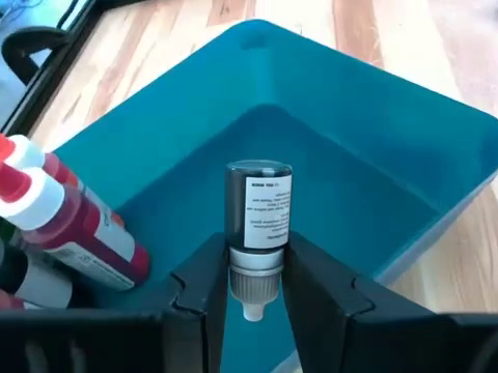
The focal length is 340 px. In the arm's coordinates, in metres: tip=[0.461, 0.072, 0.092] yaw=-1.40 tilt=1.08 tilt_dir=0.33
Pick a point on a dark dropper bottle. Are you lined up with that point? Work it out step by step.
Dark dropper bottle: pixel (257, 211)
Spot straight below the gripper: (257, 248)
Gap right in the image ≈ 0.005 m
Gap up in the image ≈ -0.003 m
Image right, in the arm's axes = (cos(yaw), sin(yaw)) = (cos(-1.40), sin(-1.40)) = (0.170, -0.985)
Image up, in the arm's axes = (-sin(yaw), cos(yaw)) = (0.985, 0.170)
Move = gap right * image right + gap up * image up = 0.005 * (0.170, -0.985) + (-0.003) * (0.985, 0.170) = (-0.002, -0.005) m
New position = tip + move = (0.461, 0.072) + (-0.002, -0.005) = (0.459, 0.067) m
Distance to move = sqrt((-0.002)^2 + (-0.005)^2) = 0.005 m
Lined up (within 0.02 m)? 0.005 < 0.02, so yes
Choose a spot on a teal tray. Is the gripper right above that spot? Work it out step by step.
Teal tray: pixel (432, 155)
Spot straight below the gripper: (257, 248)
Gap right in the image ≈ 0.085 m
Gap up in the image ≈ 0.071 m
Image right, in the arm's axes = (cos(yaw), sin(yaw)) = (cos(-1.40), sin(-1.40)) = (0.170, -0.985)
Image up, in the arm's axes = (-sin(yaw), cos(yaw)) = (0.985, 0.170)
Move = gap right * image right + gap up * image up = 0.085 * (0.170, -0.985) + 0.071 * (0.985, 0.170) = (0.084, -0.072) m
New position = tip + move = (0.461, 0.072) + (0.084, -0.072) = (0.545, 0.000) m
Distance to move = sqrt(0.084^2 + (-0.072)^2) = 0.111 m
Lined up (within 0.02 m)? 0.111 >= 0.02, so no
